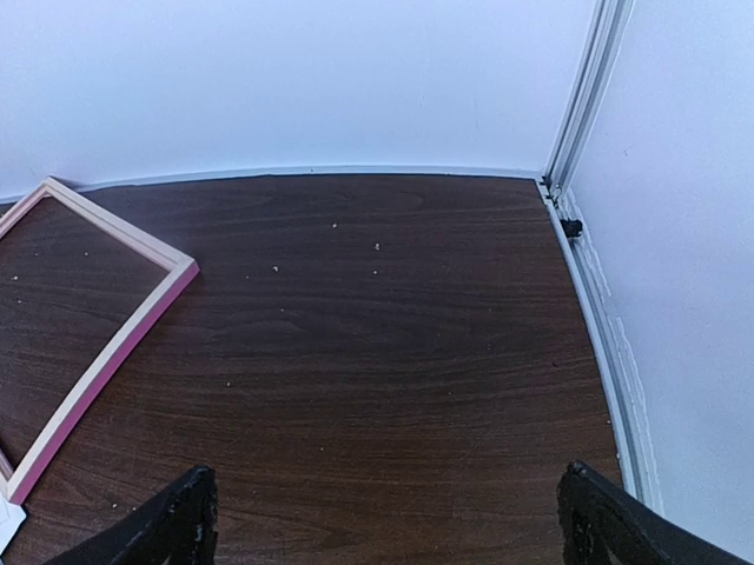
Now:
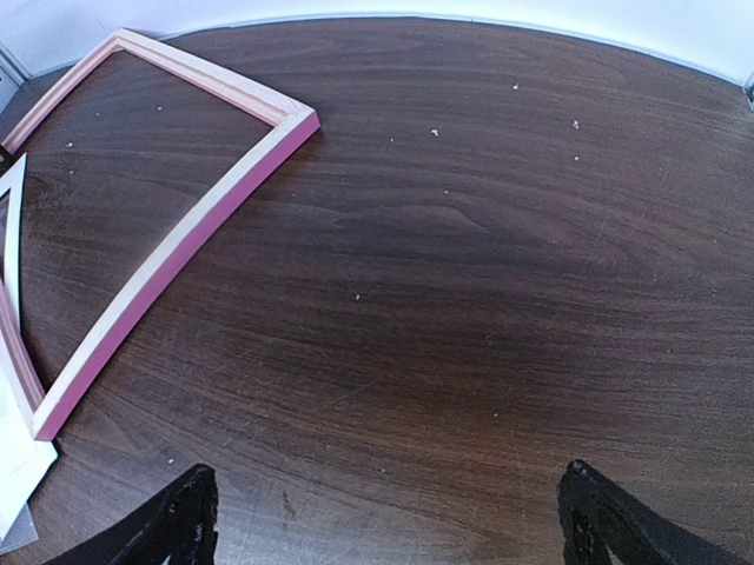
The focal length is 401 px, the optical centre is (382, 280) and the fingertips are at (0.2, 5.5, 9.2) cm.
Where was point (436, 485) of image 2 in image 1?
[289, 499]
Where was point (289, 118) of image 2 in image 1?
[178, 265]
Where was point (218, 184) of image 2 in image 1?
[134, 314]
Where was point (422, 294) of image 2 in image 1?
[268, 378]
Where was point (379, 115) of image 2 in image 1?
[239, 259]
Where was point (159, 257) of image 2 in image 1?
[97, 366]
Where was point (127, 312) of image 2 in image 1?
[77, 404]
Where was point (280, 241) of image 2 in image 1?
[178, 352]
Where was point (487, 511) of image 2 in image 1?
[326, 513]
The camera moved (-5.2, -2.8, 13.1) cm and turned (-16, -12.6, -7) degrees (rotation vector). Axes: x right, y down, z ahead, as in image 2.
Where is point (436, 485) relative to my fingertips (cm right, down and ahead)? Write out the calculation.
Match in image 1: (289, 499)
Lens distortion: too large to triangulate
Depth by eye ≈ 19.3 cm
Right of the camera ≈ 2.9 cm
Down from the camera ≈ 11.0 cm
Offset = (right, down, depth) - fingertips = (2.9, 11.0, 19.3) - (0.2, 5.5, 9.2) = (2.7, 5.5, 10.1) cm
Would closing now pinch that exact spot? no
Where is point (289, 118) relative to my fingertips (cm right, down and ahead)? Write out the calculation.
Match in image 1: (178, 265)
Lens distortion: too large to triangulate
Depth by eye ≈ 27.8 cm
Right of the camera ≈ -7.0 cm
Down from the camera ≈ -12.2 cm
Offset = (right, down, depth) - fingertips = (-7.0, -12.2, 27.8) - (0.2, 5.5, 9.2) = (-7.2, -17.7, 18.6) cm
Would closing now pinch that exact spot? no
